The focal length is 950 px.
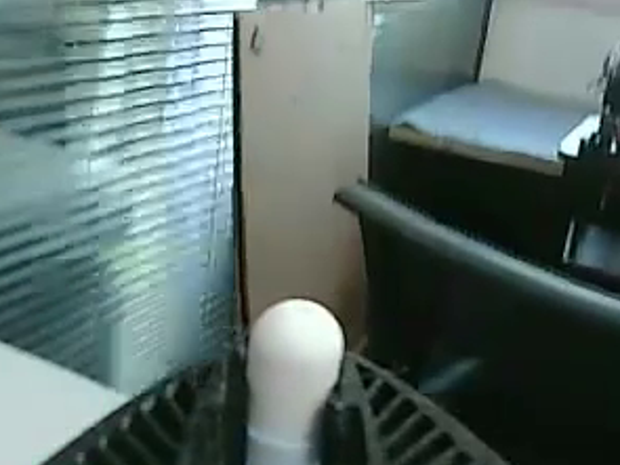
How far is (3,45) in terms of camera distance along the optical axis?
97.9 cm

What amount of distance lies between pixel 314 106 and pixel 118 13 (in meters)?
0.397

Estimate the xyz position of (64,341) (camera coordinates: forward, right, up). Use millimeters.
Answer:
(1176, -304, -135)

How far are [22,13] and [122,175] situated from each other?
265 mm

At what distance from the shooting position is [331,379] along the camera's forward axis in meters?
0.130

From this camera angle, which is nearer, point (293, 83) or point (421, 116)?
point (293, 83)

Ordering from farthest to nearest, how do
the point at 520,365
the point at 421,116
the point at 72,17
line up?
the point at 421,116
the point at 72,17
the point at 520,365

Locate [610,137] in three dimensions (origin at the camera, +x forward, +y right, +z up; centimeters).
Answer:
(127.1, 40.5, 12.7)

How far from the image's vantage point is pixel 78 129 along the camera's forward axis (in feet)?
3.636

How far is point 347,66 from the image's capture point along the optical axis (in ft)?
4.961

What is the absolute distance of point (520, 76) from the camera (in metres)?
2.073

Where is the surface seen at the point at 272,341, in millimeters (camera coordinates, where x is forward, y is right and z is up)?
(128, -5, -15)

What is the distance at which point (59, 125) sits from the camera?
1.079m

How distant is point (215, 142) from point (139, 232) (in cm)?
18.3

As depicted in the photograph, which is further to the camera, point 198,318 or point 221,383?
point 198,318

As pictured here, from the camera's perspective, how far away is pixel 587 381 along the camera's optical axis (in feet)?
2.283

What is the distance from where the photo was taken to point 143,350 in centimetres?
131.9

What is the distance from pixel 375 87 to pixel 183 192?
488 mm

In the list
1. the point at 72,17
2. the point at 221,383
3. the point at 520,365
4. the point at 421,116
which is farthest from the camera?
the point at 421,116

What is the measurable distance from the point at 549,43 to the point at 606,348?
4.866 ft

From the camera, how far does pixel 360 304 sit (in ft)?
5.406

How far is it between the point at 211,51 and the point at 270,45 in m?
0.081

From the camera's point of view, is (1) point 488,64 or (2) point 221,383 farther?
(1) point 488,64
